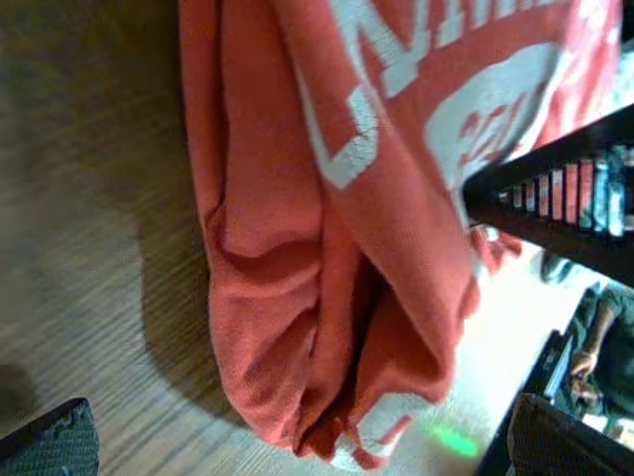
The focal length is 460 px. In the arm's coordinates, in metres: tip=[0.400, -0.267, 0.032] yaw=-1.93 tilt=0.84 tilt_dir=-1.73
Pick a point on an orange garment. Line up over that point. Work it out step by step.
Orange garment: pixel (359, 99)
Where the gripper would land: (182, 350)
Gap right in the image ≈ 0.023 m
Gap up in the image ≈ 0.063 m
Image right, in the arm's axes = (cos(yaw), sin(yaw)) = (cos(-1.93), sin(-1.93)) = (-0.352, -0.936)
Image up, in the arm's axes = (-sin(yaw), cos(yaw)) = (0.936, -0.352)
Move = gap right · image right + gap up · image up = 0.023 · (-0.352, -0.936) + 0.063 · (0.936, -0.352) = (0.051, -0.044) m
New position = tip + move = (0.400, -0.267) + (0.051, -0.044) = (0.451, -0.311) m
Length of the move = √(0.051² + (-0.044)²) = 0.067 m
Lined up before moving (within 0.02 m)? 0.067 ≥ 0.02, so no
